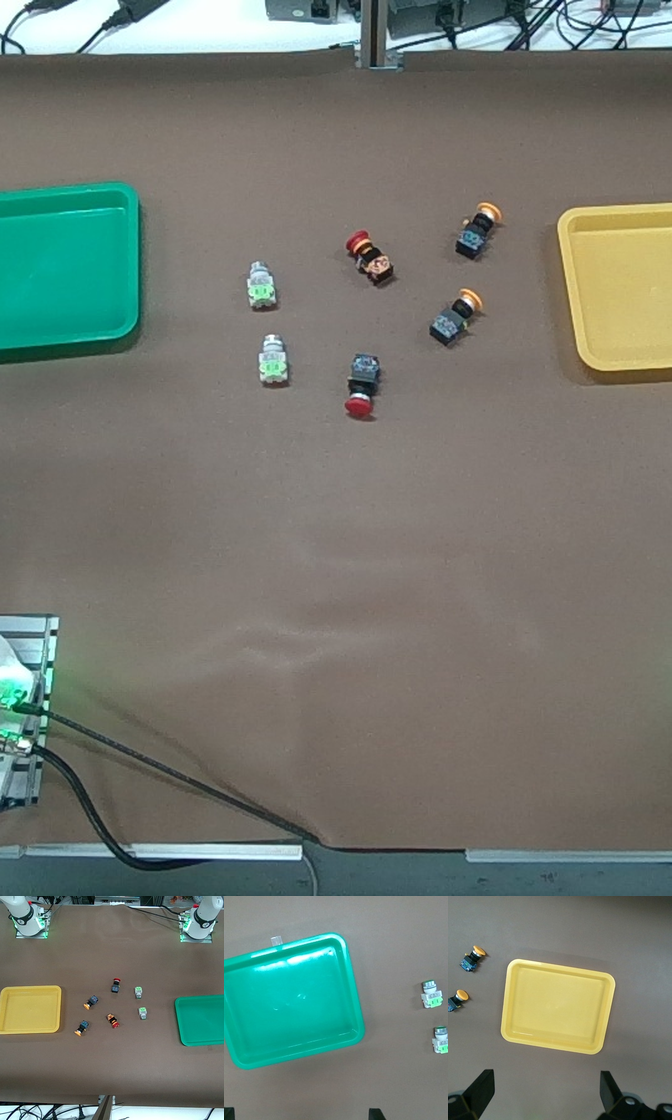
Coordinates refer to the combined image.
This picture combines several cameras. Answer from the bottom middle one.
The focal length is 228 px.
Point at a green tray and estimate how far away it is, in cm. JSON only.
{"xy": [284, 1000], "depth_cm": 55.4}
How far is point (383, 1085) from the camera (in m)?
0.60
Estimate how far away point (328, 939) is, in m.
0.50
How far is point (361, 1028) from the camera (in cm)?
54.4
